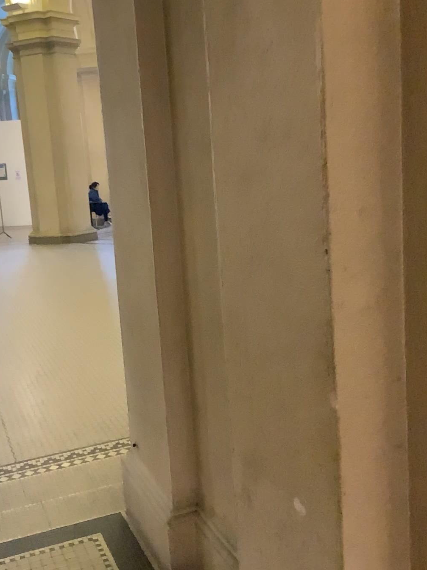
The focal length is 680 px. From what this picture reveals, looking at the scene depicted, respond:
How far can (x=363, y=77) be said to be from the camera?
1.28 m

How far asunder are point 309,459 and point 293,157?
2.15ft

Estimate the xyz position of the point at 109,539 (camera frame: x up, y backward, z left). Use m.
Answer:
(-1.03, -2.76, 0.42)

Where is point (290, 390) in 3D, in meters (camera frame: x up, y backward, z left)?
(-0.23, -1.53, -0.17)

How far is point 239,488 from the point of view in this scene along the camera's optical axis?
6.26ft

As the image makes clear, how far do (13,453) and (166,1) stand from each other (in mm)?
2524

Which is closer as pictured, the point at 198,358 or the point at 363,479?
the point at 363,479

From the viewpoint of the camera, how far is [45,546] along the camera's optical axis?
2.74m

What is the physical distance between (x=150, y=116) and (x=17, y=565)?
177cm

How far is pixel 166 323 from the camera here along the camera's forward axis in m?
2.36

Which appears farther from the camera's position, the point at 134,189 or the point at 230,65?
the point at 134,189

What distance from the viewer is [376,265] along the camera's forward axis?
4.49ft

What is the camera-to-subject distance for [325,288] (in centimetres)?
136

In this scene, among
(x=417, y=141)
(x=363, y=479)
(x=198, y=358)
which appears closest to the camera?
(x=417, y=141)

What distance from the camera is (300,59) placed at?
131 cm

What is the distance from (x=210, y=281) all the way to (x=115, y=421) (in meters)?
2.15

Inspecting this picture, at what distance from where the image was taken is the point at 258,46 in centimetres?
145

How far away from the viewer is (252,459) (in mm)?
1789

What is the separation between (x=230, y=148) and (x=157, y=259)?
2.47 ft

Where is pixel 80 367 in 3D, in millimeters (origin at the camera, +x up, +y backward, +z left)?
(-610, -4984, 981)

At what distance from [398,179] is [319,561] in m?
0.85

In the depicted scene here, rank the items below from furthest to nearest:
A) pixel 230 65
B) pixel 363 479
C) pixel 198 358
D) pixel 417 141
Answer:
pixel 198 358 > pixel 230 65 > pixel 363 479 > pixel 417 141
